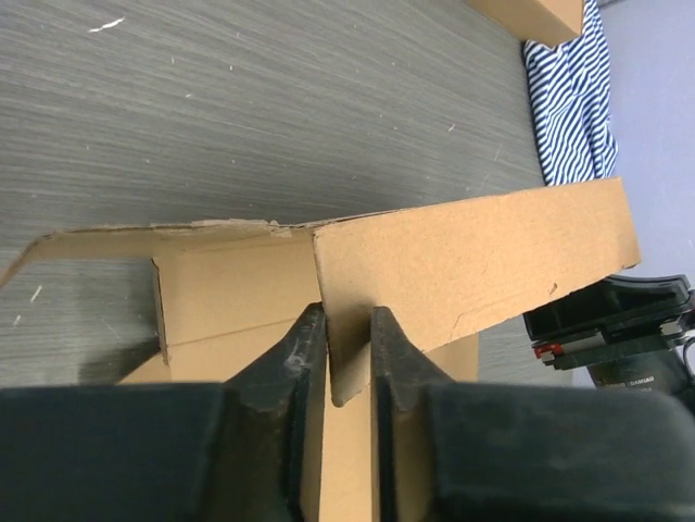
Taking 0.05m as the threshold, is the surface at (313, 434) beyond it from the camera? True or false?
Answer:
true
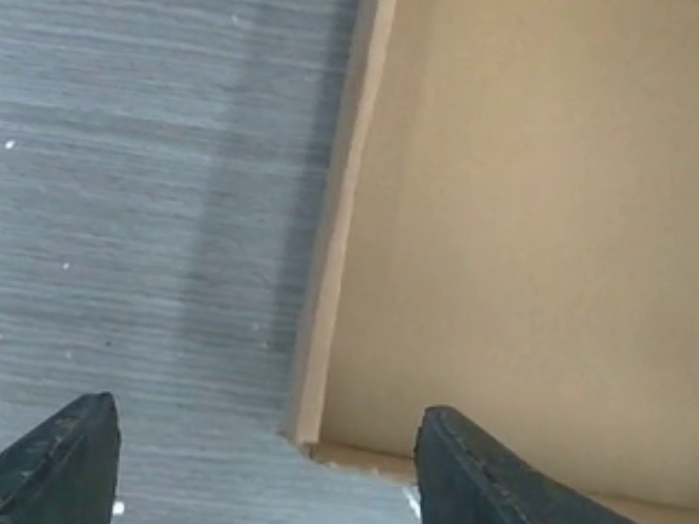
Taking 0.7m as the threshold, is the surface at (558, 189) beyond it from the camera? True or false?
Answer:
false
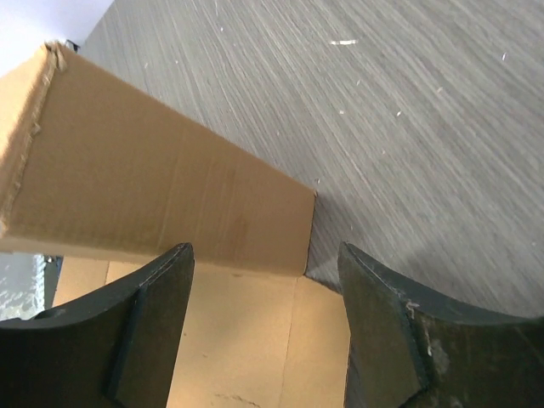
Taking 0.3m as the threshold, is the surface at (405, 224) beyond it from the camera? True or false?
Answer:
false
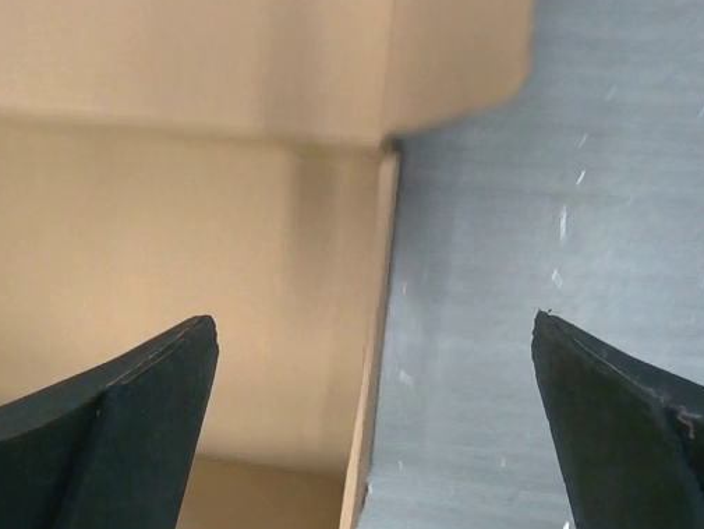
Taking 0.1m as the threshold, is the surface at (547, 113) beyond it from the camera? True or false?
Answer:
true
